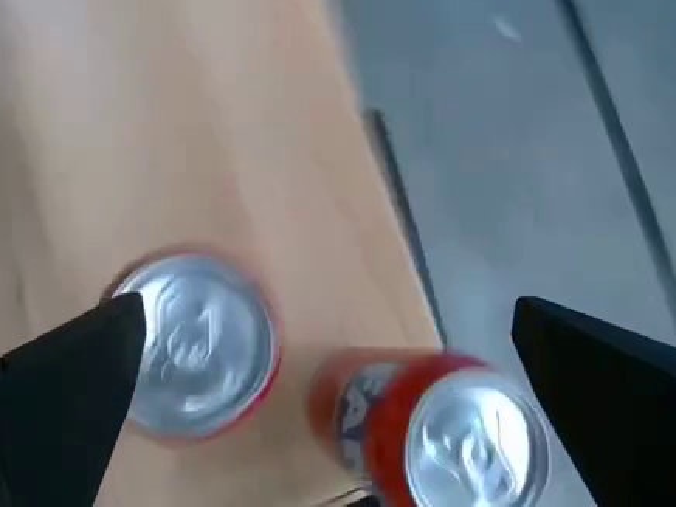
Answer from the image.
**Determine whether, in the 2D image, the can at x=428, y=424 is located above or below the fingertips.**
below

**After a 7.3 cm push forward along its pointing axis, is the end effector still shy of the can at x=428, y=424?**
no

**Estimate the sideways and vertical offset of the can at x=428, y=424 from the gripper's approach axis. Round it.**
right: 3 cm / down: 6 cm

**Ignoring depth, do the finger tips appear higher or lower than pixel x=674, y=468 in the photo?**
higher

